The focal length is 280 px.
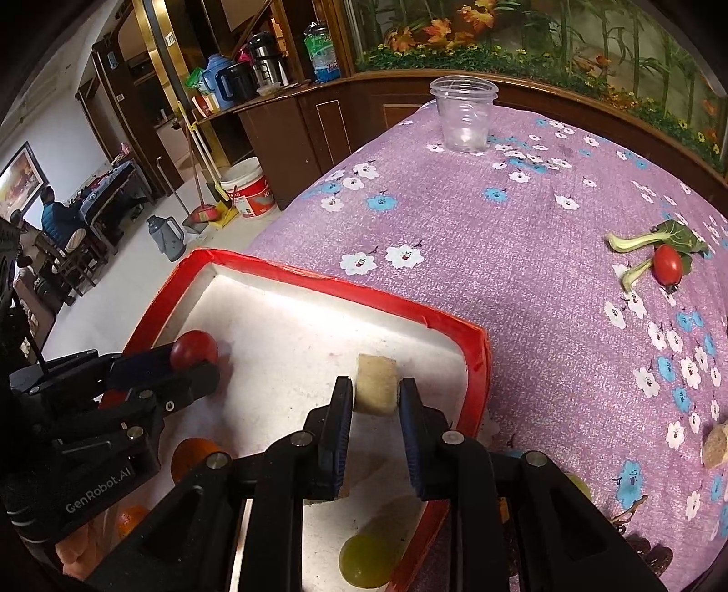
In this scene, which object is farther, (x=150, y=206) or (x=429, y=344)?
(x=150, y=206)

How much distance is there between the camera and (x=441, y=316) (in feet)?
0.415

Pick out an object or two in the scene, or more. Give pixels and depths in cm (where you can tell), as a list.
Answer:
- tan cut chunk (376, 380): 11.6 cm
- green grape (366, 564)
- cherry tomato (667, 266)
- clear plastic cup (464, 116)

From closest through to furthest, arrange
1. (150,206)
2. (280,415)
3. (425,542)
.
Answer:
(425,542)
(280,415)
(150,206)

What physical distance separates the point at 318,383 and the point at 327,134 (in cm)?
132.2

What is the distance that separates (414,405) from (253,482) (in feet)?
0.199

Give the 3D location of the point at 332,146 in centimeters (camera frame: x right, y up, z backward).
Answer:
(-18.8, 80.9, -117.4)

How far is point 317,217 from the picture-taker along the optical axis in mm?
226

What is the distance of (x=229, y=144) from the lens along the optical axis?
146.4cm

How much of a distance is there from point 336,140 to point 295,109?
0.875 feet

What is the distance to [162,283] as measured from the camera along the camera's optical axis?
1.527m

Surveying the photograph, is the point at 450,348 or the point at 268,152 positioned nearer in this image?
the point at 450,348

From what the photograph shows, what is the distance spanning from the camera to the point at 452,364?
139 millimetres

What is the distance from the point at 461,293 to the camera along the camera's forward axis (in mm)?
168

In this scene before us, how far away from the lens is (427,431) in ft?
0.269

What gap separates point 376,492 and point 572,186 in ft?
1.049

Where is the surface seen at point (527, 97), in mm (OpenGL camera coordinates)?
(567, 785, -669)

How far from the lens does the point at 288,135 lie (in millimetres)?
1108
